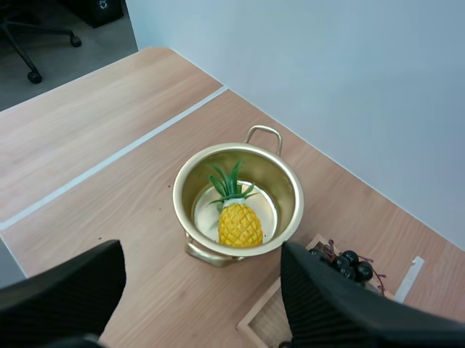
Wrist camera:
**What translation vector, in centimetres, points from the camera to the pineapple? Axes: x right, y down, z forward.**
(0.6, 6.2, 34.6)

